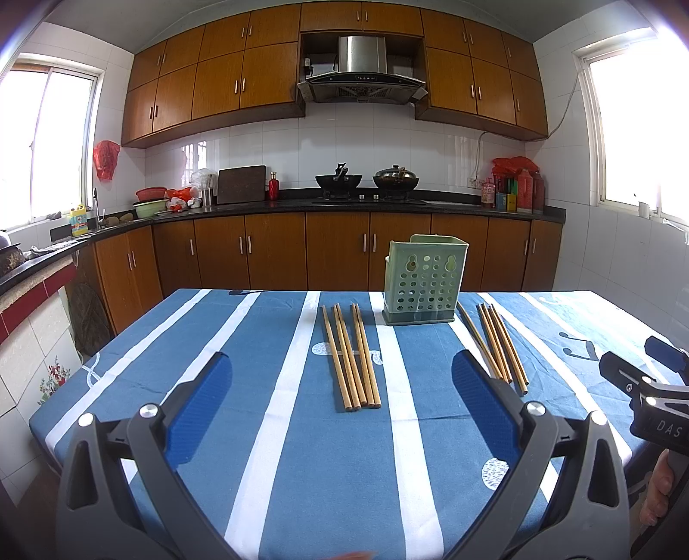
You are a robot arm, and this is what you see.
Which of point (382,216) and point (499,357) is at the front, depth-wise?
point (499,357)
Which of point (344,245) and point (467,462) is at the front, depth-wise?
point (467,462)
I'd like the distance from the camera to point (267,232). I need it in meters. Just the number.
1.52
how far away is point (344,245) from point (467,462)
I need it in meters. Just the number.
1.43
